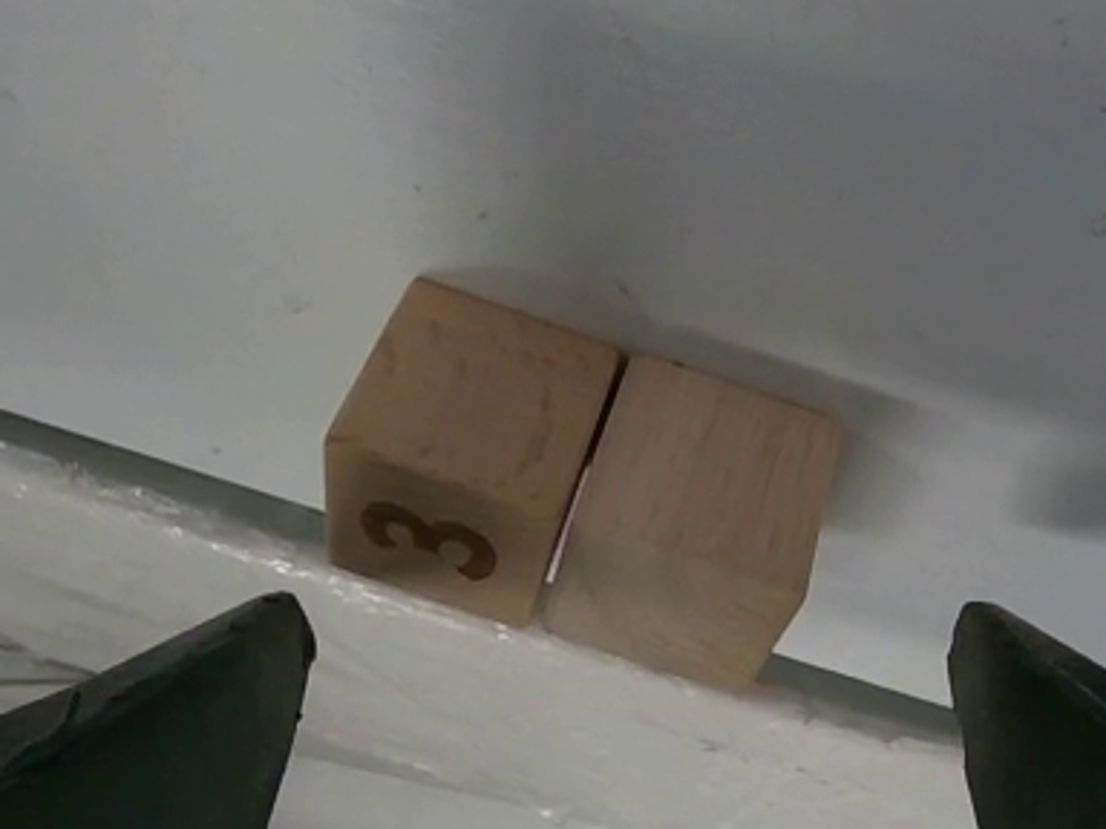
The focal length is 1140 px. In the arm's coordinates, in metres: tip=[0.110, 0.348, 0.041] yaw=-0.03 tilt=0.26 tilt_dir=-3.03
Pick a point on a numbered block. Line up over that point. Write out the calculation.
Numbered block: at (465, 464)
Where the gripper would land: (626, 622)
Error right in the image ≈ -0.020 m
Error up in the image ≈ 0.023 m
Image right, in the arm's axes = (cos(yaw), sin(yaw)) = (cos(-0.03), sin(-0.03)) = (1.000, -0.030)
Image up, in the arm's axes = (-sin(yaw), cos(yaw)) = (0.030, 1.000)
Move = error right · image right + error up · image up = -0.020 · (1.000, -0.030) + 0.023 · (0.030, 1.000) = (-0.019, 0.024) m
New position = tip + move = (0.110, 0.348) + (-0.019, 0.024) = (0.091, 0.372) m
Length of the move = √((-0.019)² + 0.024²) = 0.031 m
Already lined up (within 0.02 m)? 0.031 ≥ 0.02, so no
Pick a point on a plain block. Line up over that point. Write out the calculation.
Plain block: at (701, 525)
Where the gripper would land: (626, 622)
Error right in the image ≈ 0.009 m
Error up in the image ≈ 0.015 m
Image right, in the arm's axes = (cos(yaw), sin(yaw)) = (cos(-0.03), sin(-0.03)) = (1.000, -0.030)
Image up, in the arm's axes = (-sin(yaw), cos(yaw)) = (0.030, 1.000)
Move = error right · image right + error up · image up = 0.009 · (1.000, -0.030) + 0.015 · (0.030, 1.000) = (0.009, 0.015) m
New position = tip + move = (0.110, 0.348) + (0.009, 0.015) = (0.119, 0.363) m
Length of the move = √(0.009² + 0.015²) = 0.017 m
Already lined up (within 0.02 m)? 0.017 < 0.02, so yes
